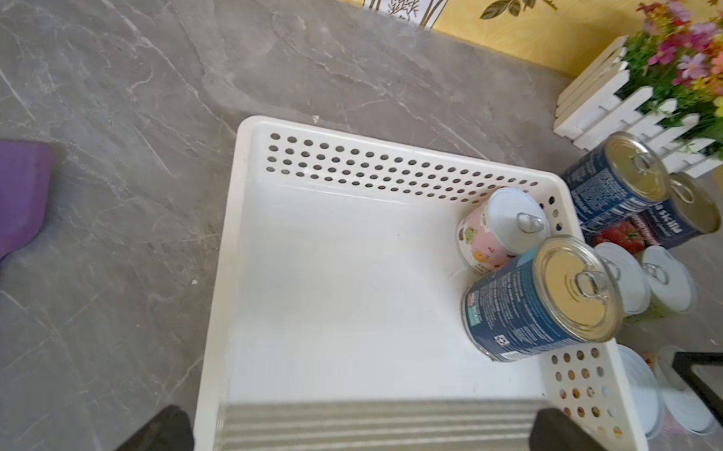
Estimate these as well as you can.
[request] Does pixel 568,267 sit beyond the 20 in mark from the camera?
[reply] no
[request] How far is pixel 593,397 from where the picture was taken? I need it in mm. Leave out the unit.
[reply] 327
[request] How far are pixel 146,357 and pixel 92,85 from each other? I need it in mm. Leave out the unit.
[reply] 262
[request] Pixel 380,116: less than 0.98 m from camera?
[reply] yes
